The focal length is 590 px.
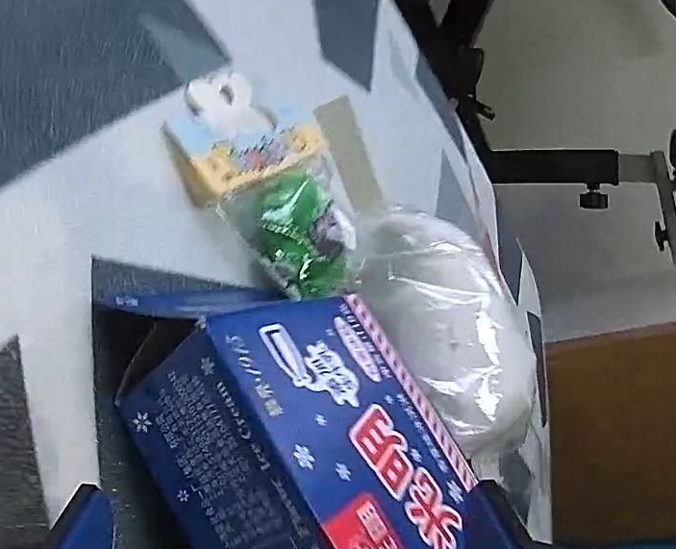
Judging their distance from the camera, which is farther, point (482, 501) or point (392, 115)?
point (392, 115)

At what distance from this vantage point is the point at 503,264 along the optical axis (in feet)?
1.840

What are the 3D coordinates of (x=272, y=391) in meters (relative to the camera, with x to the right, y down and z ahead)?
(-0.014, 0.026, 0.127)

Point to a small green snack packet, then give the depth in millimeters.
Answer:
(279, 212), 203 millimeters

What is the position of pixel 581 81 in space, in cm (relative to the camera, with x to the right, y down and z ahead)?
(54.0, -43.3, 118.2)

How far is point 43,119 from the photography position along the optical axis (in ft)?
0.451

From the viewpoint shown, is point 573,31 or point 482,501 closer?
point 482,501

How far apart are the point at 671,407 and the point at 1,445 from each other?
773 millimetres

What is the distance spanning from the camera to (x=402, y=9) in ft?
3.420

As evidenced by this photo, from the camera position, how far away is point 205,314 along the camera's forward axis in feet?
0.426

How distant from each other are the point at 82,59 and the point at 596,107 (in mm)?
1248

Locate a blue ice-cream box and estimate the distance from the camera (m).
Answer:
(299, 478), 0.116 m

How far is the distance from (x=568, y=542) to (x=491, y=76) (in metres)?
0.976

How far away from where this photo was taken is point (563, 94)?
120.4 cm

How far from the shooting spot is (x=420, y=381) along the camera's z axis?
217mm

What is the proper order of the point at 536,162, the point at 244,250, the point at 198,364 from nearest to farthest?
the point at 198,364
the point at 244,250
the point at 536,162

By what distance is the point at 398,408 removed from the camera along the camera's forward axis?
0.530 ft

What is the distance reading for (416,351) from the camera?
22.0 centimetres

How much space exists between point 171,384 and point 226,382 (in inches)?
0.67
